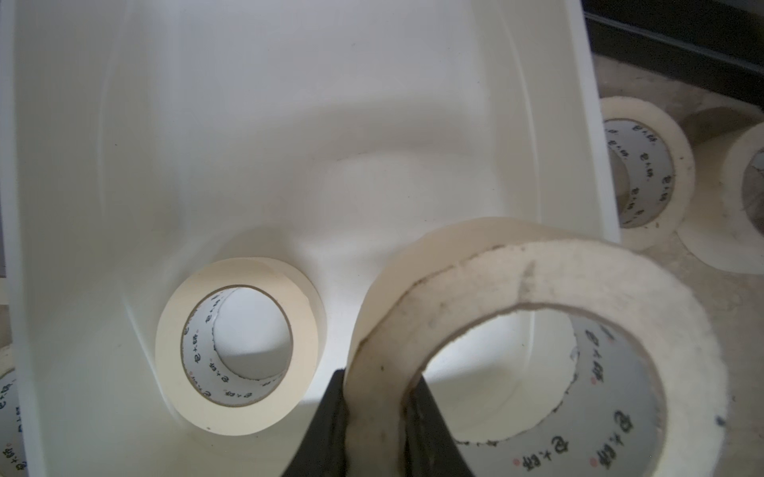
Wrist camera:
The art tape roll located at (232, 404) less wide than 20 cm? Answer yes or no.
yes

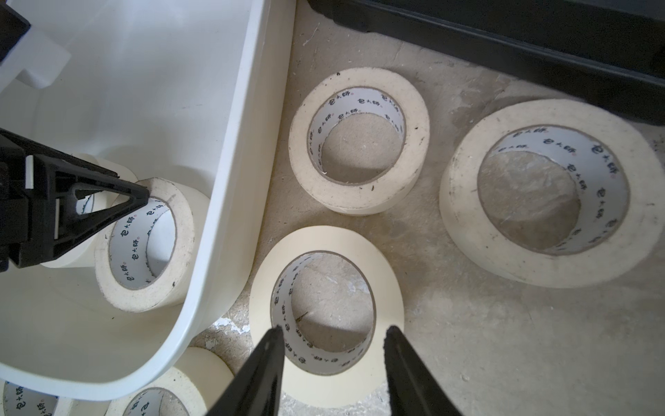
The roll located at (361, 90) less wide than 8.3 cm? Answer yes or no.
no

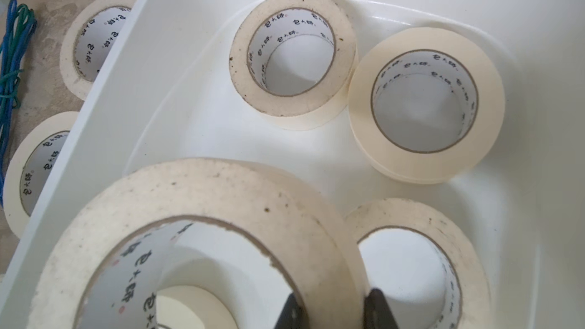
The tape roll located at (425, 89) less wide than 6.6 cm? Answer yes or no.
no

